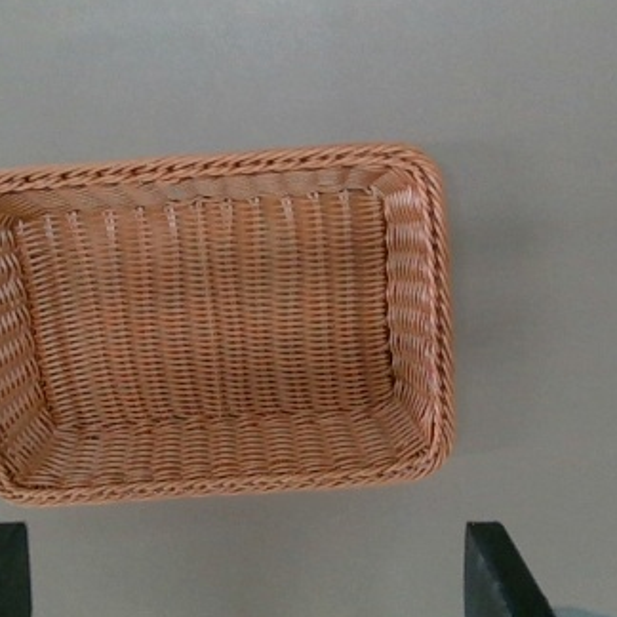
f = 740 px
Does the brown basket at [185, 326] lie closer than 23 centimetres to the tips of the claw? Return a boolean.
False
